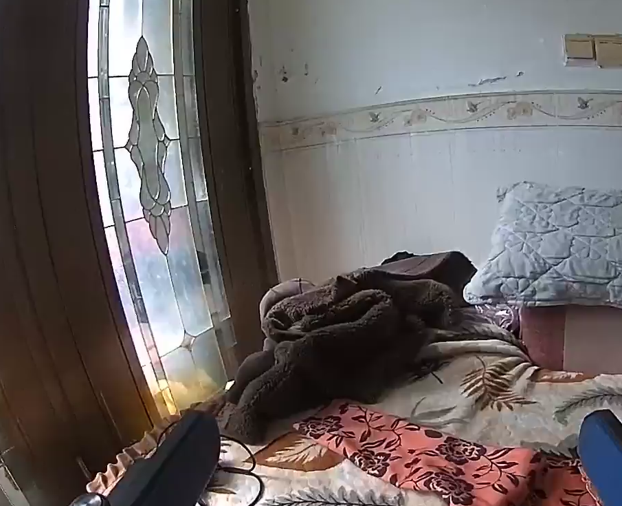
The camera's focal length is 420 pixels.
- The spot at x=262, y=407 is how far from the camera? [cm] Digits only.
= 66.9
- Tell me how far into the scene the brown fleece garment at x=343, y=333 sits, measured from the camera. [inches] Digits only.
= 29.6
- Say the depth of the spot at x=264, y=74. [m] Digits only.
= 1.363
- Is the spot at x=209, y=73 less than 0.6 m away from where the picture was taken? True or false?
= false
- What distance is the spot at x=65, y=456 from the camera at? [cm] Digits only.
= 81.8
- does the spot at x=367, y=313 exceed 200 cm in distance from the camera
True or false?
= false
